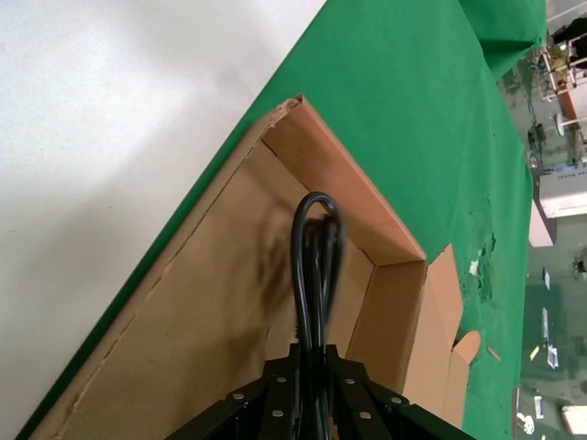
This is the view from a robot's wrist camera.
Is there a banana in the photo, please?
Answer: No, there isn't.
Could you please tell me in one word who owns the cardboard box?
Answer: Unknown
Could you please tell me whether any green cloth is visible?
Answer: Yes, there is green cloth in view.
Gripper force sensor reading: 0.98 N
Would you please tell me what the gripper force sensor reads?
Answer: The gripper force sensor reads 0.98 N.
i need the depth for the spot at (495, 73)
Tell me briefly.
Answer: Somewhere near 1.127 meters.
